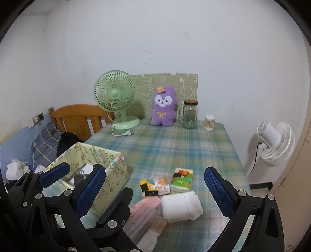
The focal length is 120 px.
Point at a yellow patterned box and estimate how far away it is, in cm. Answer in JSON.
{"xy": [115, 174], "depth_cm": 26.8}
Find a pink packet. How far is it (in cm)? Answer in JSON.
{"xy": [144, 213], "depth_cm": 22.1}
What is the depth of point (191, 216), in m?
0.201
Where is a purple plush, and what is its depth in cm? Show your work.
Location: (164, 106)
Opposite edges: (163, 126), (164, 86)
Span in the image = sqrt((164 - 163)^2 + (126 - 86)^2) = 40 px
True span ≈ 22.1 cm
Distance = focal length * true span / span in the image = 120 * 22.1 / 40 = 66.3 cm
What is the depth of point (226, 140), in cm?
47.9
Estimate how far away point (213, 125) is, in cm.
57.0
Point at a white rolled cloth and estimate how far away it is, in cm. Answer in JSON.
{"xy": [181, 205], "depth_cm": 22.9}
